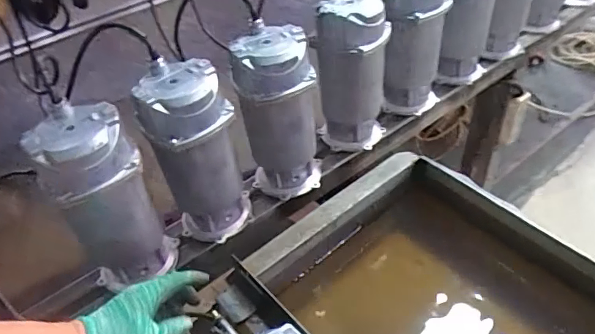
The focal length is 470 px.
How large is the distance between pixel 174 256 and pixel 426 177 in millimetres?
504

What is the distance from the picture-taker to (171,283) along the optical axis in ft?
1.967

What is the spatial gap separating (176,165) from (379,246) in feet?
1.632

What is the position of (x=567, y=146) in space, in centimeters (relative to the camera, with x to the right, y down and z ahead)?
(110.8, -8.4, 194.8)

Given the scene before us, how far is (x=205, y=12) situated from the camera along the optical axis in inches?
47.74

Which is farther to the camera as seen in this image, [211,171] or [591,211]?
[591,211]

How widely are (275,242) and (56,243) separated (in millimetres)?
415

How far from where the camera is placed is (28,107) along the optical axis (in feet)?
4.430

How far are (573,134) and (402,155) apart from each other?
1.353 metres

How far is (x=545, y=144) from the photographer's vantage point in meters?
1.967

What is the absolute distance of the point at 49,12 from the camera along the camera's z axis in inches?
33.20

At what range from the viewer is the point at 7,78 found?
1350 mm

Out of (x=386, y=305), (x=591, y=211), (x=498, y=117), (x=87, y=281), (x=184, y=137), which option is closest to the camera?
(x=184, y=137)

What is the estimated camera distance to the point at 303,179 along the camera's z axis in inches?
36.05

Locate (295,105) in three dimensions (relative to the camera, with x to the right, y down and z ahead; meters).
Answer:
(-0.004, -0.104, 0.800)

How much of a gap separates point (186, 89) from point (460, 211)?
587 millimetres

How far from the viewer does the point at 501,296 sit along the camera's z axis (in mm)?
984

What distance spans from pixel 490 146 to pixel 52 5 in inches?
47.57

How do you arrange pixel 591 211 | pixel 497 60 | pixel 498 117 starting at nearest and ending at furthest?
pixel 497 60 → pixel 498 117 → pixel 591 211

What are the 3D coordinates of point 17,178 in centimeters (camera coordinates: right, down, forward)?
(-61.7, 2.5, 104.6)

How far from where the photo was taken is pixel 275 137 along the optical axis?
2.704 feet

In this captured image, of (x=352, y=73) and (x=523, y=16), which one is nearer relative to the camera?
(x=352, y=73)

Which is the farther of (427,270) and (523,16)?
(523,16)
